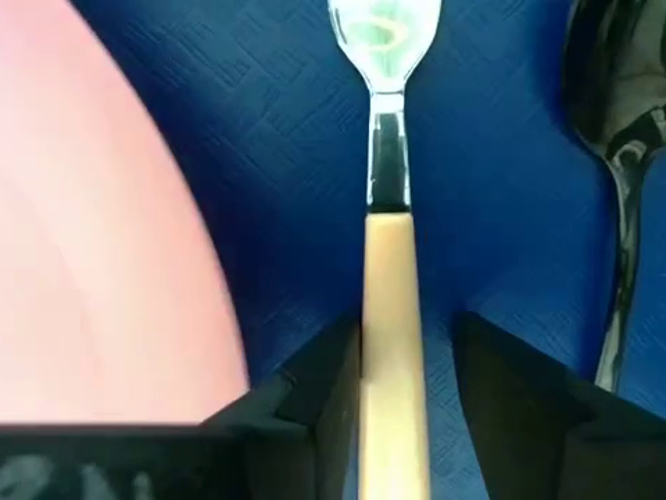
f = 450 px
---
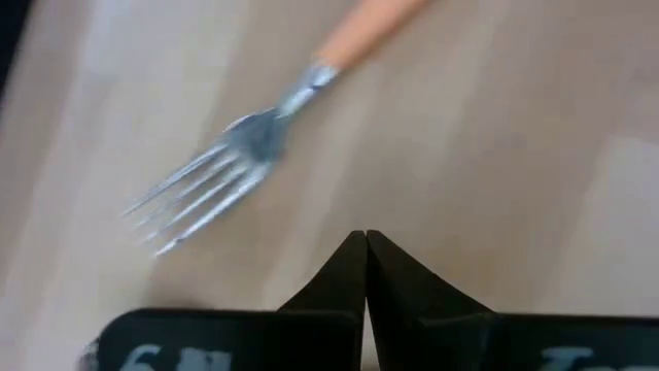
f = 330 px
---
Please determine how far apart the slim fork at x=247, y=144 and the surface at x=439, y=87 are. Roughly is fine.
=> Around 8 cm.
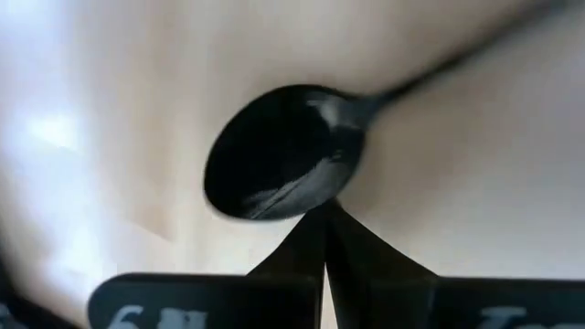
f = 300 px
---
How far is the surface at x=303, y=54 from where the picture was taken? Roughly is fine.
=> Around 8 cm.
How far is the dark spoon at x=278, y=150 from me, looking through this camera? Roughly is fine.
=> Around 10 cm.
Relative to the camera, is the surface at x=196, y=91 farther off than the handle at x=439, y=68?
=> Yes.
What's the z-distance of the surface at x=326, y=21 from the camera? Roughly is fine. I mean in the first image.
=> Around 9 cm.
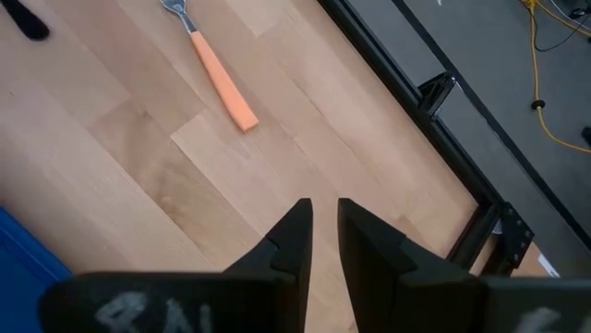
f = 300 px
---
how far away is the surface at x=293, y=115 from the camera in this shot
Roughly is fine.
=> Around 31 cm.
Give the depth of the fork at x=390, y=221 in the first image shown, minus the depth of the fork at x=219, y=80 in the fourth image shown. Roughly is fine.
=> -20 cm.
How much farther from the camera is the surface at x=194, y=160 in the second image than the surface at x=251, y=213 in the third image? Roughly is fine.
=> 2 cm.
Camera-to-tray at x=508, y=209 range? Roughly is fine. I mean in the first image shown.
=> Around 10 cm.
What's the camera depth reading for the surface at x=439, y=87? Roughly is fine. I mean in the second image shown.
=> Around 12 cm.
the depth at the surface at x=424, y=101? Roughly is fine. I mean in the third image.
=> Around 8 cm.
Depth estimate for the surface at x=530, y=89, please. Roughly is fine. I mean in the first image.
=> Around 9 cm.
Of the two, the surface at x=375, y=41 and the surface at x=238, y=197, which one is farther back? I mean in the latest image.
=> The surface at x=375, y=41.
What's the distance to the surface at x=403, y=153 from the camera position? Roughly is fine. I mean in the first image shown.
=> Around 9 cm.
